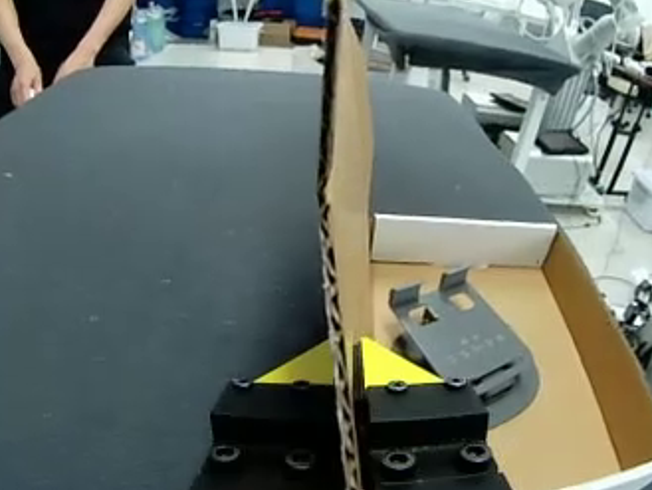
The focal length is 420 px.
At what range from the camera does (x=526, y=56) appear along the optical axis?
116.7 centimetres

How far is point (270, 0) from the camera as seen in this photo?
375.6 centimetres

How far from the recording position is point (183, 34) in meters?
3.81

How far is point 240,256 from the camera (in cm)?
29.0

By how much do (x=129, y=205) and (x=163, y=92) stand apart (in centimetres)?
28.6

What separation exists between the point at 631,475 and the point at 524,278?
17.8cm

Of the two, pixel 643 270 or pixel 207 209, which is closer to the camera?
pixel 207 209

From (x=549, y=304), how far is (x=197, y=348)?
233 millimetres

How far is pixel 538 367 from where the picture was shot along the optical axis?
223mm

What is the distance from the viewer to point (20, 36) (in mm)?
745

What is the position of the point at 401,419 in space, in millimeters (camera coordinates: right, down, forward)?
(14, 35, 76)

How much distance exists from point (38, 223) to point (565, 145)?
193.4 cm

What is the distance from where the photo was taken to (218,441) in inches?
3.13

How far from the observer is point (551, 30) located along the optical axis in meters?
1.66

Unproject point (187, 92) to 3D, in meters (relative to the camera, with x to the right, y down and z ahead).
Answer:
(-0.198, -0.209, 0.539)

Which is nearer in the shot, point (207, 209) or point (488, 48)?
point (207, 209)

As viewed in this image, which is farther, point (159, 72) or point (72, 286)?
point (159, 72)
